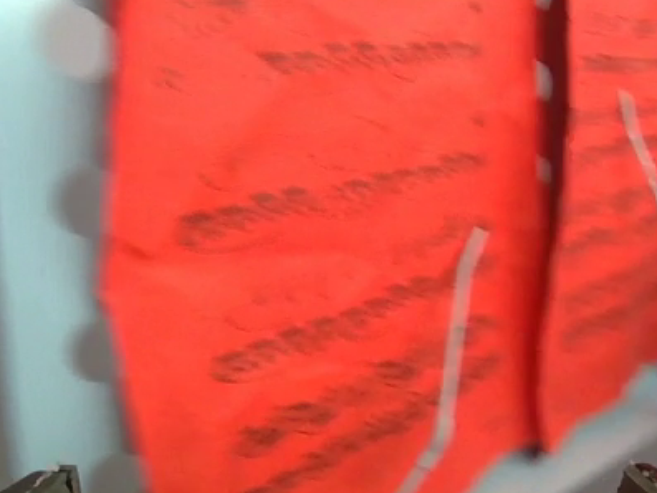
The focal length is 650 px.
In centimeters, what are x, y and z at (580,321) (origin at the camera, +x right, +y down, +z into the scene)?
(13.2, 4.0, 33.7)

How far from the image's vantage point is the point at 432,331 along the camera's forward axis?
0.27m

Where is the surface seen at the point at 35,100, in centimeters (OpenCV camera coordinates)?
(-7.5, -3.8, 16.8)

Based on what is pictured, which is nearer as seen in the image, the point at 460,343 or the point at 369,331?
the point at 369,331

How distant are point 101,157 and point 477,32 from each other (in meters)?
0.16

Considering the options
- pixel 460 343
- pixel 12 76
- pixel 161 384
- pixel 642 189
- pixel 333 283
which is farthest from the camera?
pixel 642 189

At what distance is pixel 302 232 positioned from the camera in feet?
0.72

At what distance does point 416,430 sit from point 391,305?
0.181 ft

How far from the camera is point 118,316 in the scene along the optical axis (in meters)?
0.18

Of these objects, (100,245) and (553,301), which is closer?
(100,245)

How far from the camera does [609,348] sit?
1.192 feet

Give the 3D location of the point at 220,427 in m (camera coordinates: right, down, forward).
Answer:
(-0.033, 0.056, 0.199)

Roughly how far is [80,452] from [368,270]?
11.5cm

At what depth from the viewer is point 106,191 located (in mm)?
182

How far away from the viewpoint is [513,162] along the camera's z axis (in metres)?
0.29

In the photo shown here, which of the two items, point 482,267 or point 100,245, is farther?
point 482,267

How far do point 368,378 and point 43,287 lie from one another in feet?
0.40

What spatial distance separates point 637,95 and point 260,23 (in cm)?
24.2

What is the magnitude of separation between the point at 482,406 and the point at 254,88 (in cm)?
17.9

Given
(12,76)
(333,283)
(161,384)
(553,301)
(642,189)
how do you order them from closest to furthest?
(12,76), (161,384), (333,283), (553,301), (642,189)

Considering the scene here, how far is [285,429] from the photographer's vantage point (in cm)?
21.6

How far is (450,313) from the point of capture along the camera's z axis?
27.6 cm

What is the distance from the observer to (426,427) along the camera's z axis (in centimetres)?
26.7
